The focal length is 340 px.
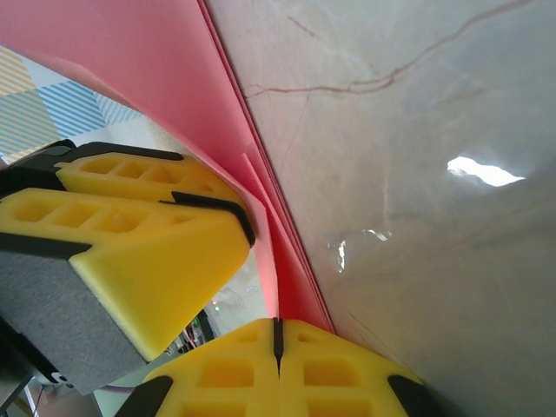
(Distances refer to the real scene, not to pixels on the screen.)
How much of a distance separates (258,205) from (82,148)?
0.078 m

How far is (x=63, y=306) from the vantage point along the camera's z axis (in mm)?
80

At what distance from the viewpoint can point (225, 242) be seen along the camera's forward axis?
9.0 centimetres

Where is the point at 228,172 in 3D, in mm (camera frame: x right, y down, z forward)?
(-12, -10, 90)

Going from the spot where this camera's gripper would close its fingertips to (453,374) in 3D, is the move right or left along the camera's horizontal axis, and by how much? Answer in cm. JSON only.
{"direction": "right", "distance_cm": 2.7}

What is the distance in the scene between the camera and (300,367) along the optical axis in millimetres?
65

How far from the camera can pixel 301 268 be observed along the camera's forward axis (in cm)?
8.3

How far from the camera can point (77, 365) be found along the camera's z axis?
9.3cm

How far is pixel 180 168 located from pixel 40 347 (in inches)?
2.49

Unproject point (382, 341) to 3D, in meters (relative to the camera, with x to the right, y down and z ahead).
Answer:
(0.022, 0.026, 0.067)

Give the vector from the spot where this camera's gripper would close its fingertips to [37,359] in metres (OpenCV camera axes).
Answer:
(-0.073, 0.010, 0.010)

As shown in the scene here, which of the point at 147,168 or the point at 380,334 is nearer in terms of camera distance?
the point at 380,334

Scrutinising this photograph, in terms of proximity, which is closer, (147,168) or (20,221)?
(20,221)

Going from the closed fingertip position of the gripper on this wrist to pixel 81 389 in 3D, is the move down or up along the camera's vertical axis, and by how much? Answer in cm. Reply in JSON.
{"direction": "down", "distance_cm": 1.8}

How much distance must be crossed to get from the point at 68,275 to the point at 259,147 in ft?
0.167

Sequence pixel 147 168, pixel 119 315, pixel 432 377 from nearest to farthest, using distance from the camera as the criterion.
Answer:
pixel 432 377
pixel 119 315
pixel 147 168

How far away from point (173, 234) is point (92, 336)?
0.111 ft

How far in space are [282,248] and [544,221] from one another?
0.058 metres

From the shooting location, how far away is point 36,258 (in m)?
0.073

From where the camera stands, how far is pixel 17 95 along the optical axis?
517mm

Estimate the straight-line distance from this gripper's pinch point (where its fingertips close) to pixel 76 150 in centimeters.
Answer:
9.5

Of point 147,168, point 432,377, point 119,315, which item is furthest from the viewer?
point 147,168

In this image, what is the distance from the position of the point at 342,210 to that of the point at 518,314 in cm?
3.0

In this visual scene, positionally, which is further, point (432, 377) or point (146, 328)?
point (146, 328)

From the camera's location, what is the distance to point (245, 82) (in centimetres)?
7.4

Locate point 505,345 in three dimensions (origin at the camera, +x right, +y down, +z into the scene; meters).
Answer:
(0.029, 0.017, 0.042)

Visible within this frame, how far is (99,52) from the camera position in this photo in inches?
3.71
